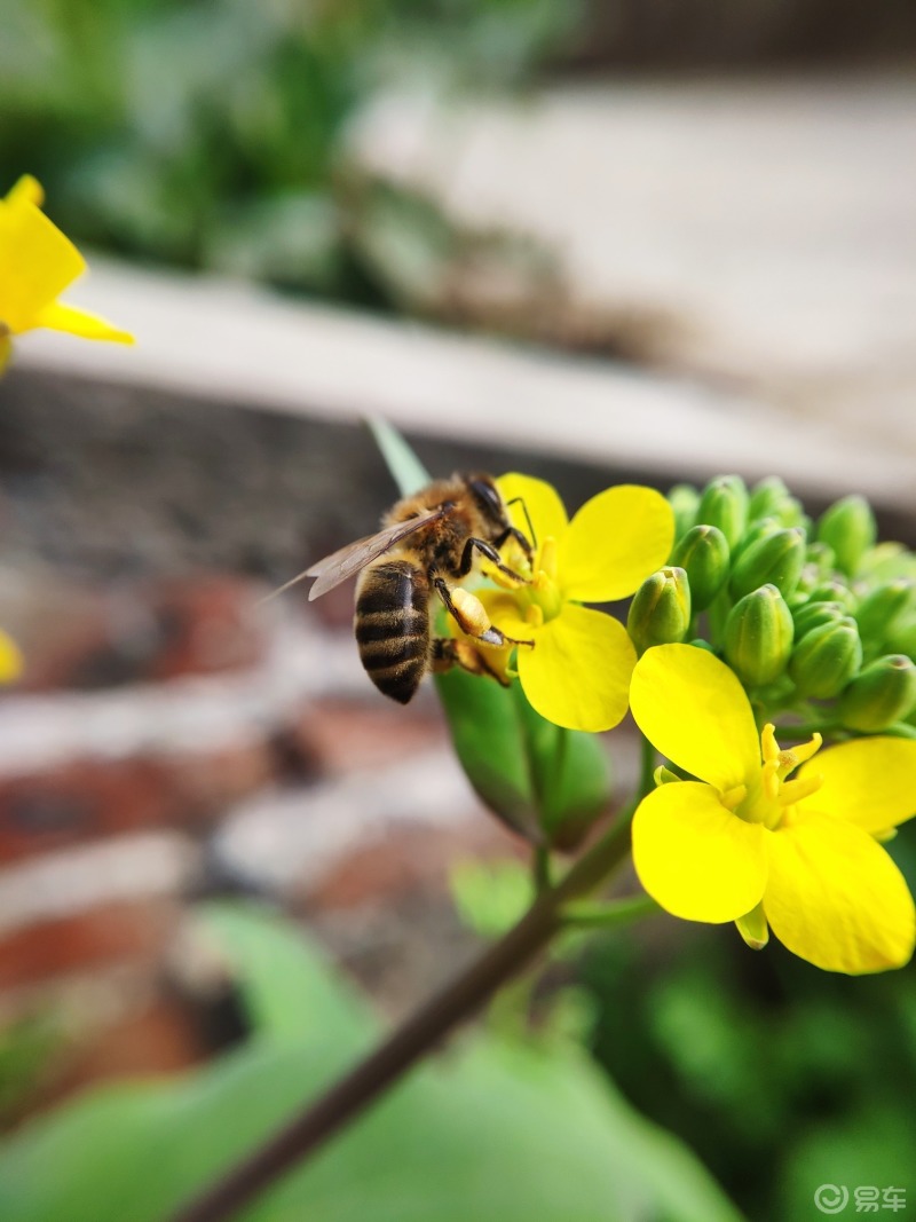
What's the distance from my viewpoint to the honey bee? Round it.
Roughly 8cm.
is the camera less than 3cm away from the yellow flower at pixel (571, 580)
Nope.
what depth is the spot at pixel (677, 659) at
Round it.
Roughly 6cm.
which one is more distant the spot at pixel (728, 875) or the spot at pixel (118, 389)
The spot at pixel (118, 389).
